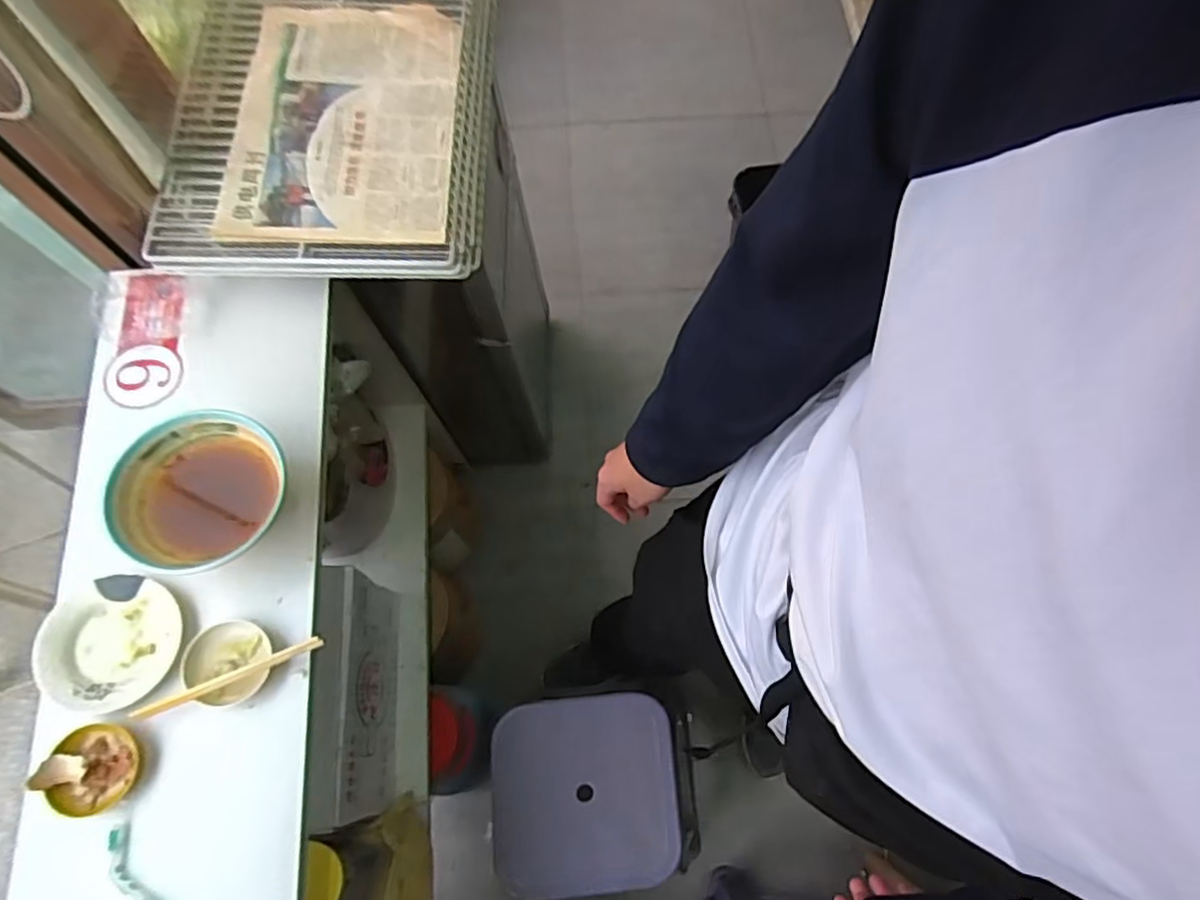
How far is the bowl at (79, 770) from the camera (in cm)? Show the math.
Endpoints: (129, 726), (55, 812)
Actual size ~ 11.8 cm
Size in pixels = sqrt((129 - 55)**2 + (812 - 726)**2) = 113 px
Focal length ~ 650 px
Distance from the camera = focal length * actual size / size in pixels = 650 * 11.8 / 113 = 67.9 cm
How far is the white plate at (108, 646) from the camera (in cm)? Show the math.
Endpoints: (32, 646), (181, 646)
Actual size ~ 16.3 cm
Size in pixels = 181 - 32 = 149 px
Distance from the camera = focal length * actual size / size in pixels = 650 * 16.3 / 149 = 71.1 cm
